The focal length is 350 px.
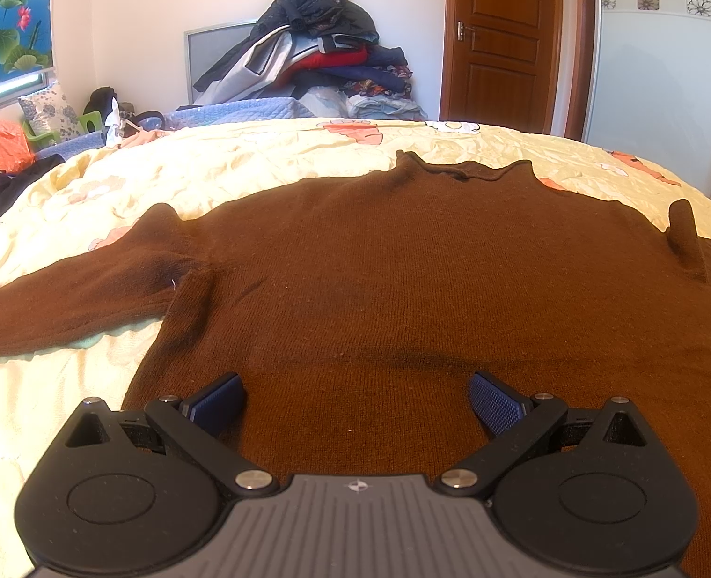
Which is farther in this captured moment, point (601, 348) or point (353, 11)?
point (353, 11)

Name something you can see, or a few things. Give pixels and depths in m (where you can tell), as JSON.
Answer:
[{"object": "brown knitted sweater", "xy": [408, 271], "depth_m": 0.207}, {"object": "wooden door", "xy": [502, 51], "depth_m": 1.857}, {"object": "white wardrobe", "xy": [661, 89]}, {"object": "yellow bedspread", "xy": [268, 159], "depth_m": 0.387}]

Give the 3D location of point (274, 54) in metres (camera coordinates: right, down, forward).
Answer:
(-0.414, -1.199, 1.460)

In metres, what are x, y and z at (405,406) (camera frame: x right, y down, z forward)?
(0.020, 0.048, 0.135)

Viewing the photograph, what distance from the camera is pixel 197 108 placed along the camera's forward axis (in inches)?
32.38

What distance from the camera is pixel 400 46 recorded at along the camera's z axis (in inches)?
74.56

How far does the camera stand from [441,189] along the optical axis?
31.2 centimetres

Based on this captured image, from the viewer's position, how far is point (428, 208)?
0.279 meters

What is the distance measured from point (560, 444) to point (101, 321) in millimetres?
226

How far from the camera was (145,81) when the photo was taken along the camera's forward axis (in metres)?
1.947

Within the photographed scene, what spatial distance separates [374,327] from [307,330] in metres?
0.033

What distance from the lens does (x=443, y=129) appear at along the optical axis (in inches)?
21.87

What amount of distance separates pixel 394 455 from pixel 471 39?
8.417 feet

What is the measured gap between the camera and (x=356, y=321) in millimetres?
174

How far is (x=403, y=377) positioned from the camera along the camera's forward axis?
0.482ft

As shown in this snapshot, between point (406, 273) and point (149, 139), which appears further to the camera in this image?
point (149, 139)

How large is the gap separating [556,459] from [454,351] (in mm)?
100

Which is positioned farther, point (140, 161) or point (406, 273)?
point (140, 161)
